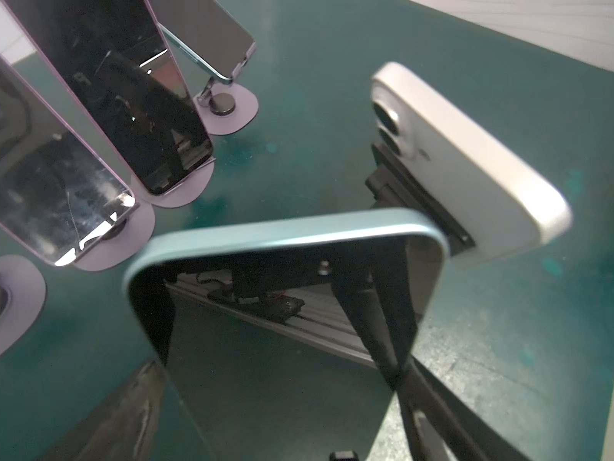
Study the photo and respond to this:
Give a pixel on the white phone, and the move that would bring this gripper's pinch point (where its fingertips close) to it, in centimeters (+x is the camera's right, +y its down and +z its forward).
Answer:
(473, 167), offset (5.8, -6.4, -1.8)

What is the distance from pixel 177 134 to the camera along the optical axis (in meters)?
0.198

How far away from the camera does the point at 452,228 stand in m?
0.126

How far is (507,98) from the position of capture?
0.355m

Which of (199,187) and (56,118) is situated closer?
(56,118)

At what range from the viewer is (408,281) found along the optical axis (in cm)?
6.4

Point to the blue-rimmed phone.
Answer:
(285, 239)

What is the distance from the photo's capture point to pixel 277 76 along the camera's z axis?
1.122ft

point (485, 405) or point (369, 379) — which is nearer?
point (369, 379)

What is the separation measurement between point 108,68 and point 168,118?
4.6cm

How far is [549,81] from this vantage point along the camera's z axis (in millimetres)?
375

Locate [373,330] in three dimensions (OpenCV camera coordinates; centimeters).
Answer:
(1.8, 2.5, 7.4)

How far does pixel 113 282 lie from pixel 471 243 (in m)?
0.259

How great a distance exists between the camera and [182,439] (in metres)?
0.174

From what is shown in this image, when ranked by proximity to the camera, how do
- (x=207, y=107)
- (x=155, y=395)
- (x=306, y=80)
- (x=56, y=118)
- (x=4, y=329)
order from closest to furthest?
(x=155, y=395) → (x=56, y=118) → (x=4, y=329) → (x=207, y=107) → (x=306, y=80)

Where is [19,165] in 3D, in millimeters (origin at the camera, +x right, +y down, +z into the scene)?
(-187, -39, 146)

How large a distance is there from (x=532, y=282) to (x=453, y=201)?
20.6 cm

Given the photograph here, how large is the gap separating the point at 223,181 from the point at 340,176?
0.125 meters

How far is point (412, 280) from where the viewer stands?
0.210ft
